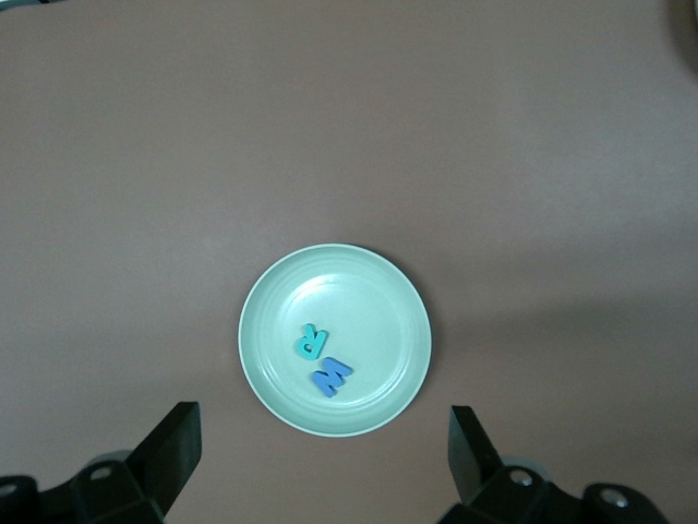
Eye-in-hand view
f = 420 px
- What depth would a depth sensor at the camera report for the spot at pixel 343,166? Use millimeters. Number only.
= 452
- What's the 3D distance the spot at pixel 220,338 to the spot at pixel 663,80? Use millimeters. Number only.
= 533
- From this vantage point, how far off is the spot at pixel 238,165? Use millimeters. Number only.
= 462
